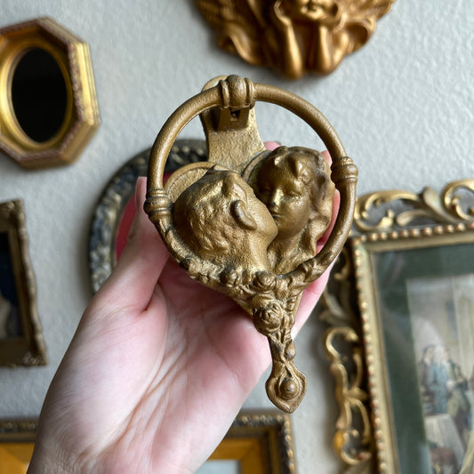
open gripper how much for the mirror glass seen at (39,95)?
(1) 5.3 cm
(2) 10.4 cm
(1) 5.3 cm
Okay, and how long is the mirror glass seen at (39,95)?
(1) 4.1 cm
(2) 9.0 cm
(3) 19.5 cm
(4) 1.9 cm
(2) 9.0 cm
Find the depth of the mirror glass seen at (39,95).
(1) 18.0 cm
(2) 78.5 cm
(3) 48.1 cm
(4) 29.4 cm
(2) 78.5 cm
